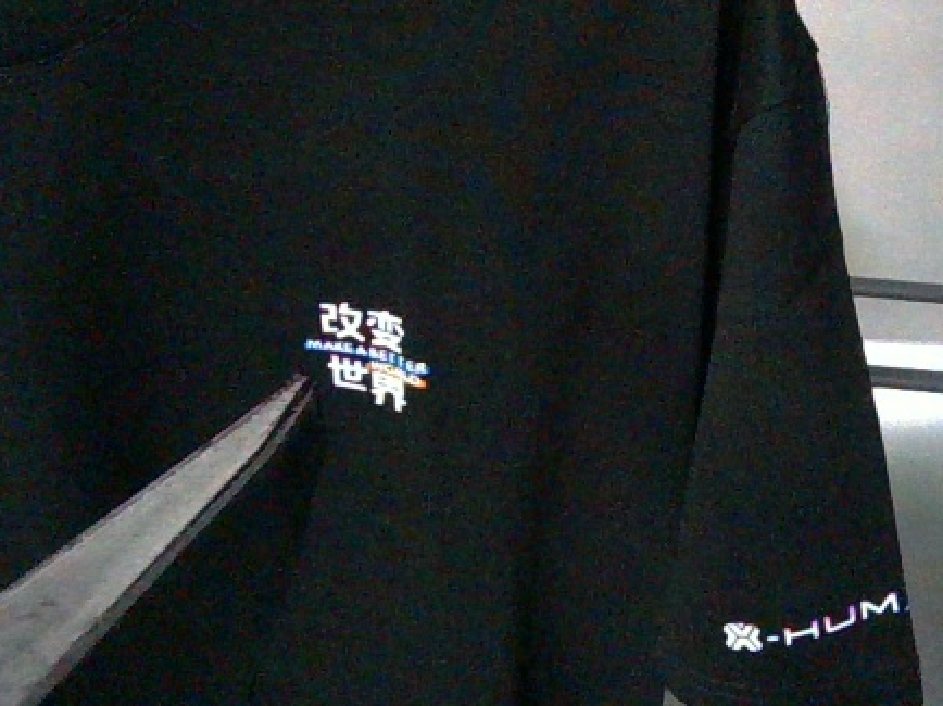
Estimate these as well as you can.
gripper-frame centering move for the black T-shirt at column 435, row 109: Left: 2in; down: 1in.
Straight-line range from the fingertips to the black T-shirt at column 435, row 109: 7in.
